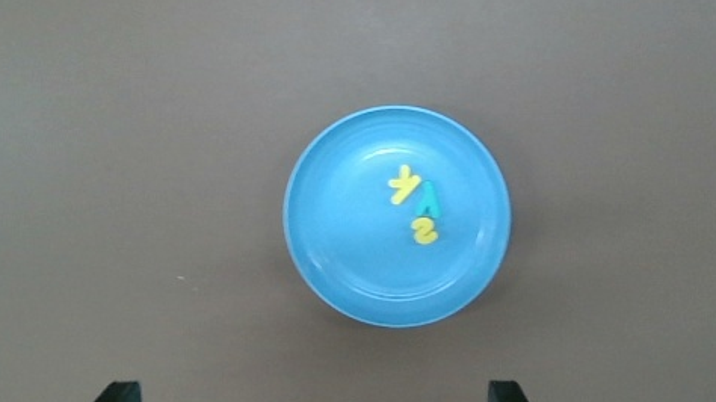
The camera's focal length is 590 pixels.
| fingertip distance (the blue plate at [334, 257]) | 0.372 meters |
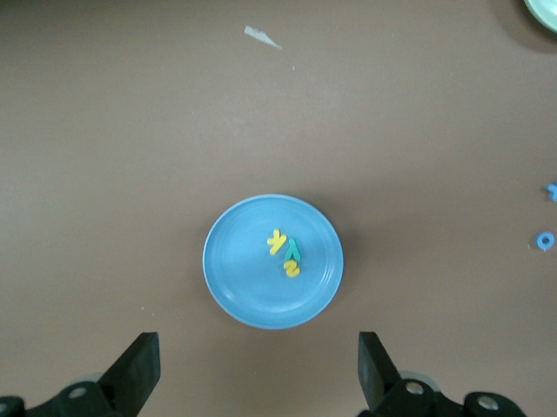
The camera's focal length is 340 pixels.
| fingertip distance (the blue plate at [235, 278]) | 0.337 meters |
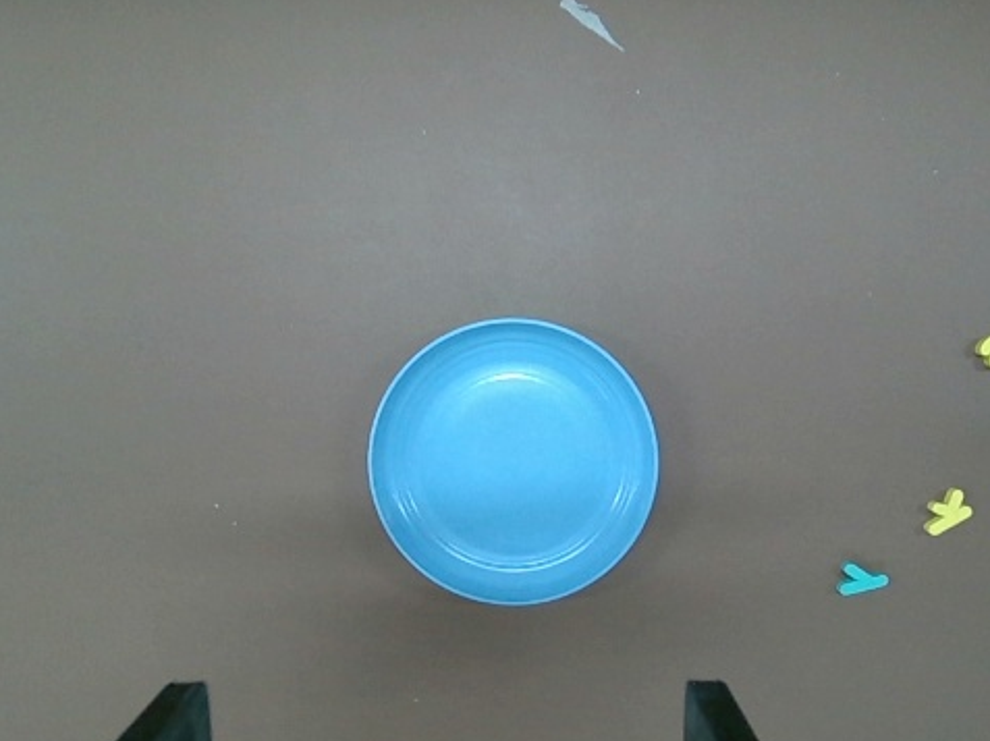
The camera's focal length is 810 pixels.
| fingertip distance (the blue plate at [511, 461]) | 0.402 meters |
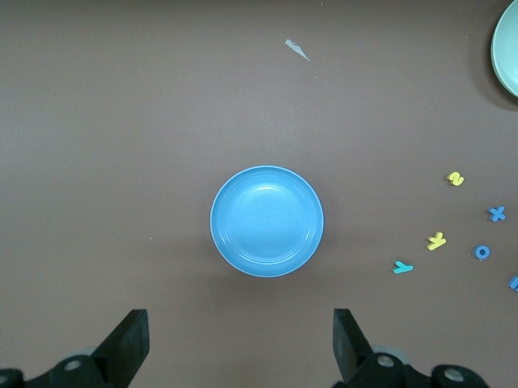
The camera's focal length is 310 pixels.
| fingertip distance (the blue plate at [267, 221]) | 0.401 meters |
